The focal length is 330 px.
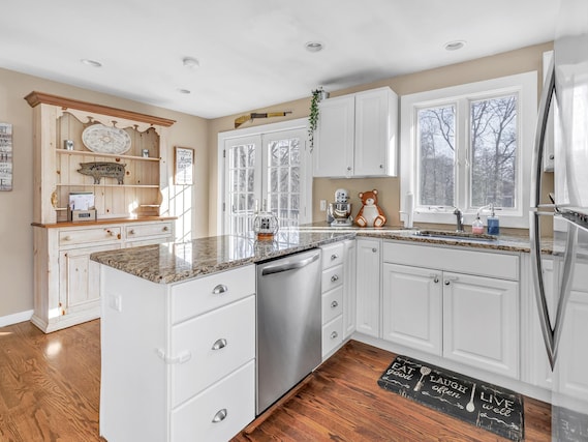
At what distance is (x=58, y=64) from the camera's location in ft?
9.88

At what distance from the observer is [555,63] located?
31.5 inches

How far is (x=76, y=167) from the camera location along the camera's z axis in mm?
3629

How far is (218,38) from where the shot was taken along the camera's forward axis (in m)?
2.51

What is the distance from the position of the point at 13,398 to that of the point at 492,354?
306 cm

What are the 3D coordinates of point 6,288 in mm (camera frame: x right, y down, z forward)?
(-2791, 654, 3227)

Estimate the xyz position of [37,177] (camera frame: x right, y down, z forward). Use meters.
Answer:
(-2.51, -0.42, 3.25)

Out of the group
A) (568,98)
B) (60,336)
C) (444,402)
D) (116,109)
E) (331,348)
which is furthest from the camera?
(116,109)

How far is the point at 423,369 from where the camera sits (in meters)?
2.41

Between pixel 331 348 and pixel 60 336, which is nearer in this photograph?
pixel 331 348

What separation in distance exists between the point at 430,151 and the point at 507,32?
3.46 feet

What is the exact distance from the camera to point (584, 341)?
1.64 ft

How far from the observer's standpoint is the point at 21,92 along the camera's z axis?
323 centimetres

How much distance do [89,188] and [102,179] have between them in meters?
0.17

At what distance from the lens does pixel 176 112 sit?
15.0 ft

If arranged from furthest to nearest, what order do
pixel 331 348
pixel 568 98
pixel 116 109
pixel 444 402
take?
pixel 116 109 > pixel 331 348 > pixel 444 402 > pixel 568 98

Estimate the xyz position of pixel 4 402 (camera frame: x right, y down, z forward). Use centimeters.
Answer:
(-176, 110, 202)

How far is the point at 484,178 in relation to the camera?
2.83 m

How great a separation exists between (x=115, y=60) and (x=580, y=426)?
11.8 ft

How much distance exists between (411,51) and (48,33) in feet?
9.15

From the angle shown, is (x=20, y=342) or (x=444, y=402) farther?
(x=20, y=342)

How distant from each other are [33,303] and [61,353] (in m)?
1.11

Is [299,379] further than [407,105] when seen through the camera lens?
No
